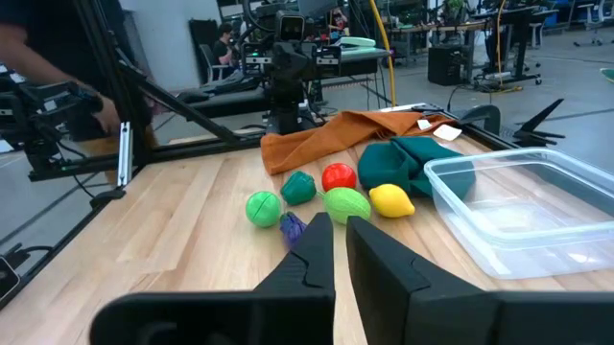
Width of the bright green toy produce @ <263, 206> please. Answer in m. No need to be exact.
roughly 0.05 m
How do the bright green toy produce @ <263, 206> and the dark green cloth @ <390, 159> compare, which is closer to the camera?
the bright green toy produce
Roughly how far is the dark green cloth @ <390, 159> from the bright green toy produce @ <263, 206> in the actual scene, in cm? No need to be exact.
roughly 24 cm
